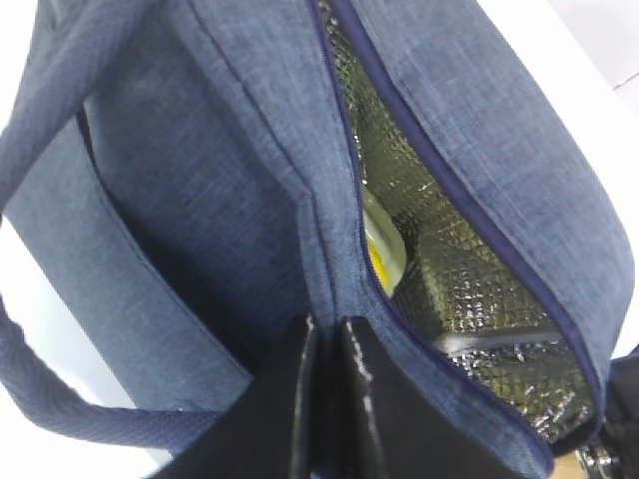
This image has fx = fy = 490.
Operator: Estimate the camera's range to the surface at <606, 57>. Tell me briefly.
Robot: The estimated depth of the surface at <606, 57> from the camera is 57.3 centimetres.
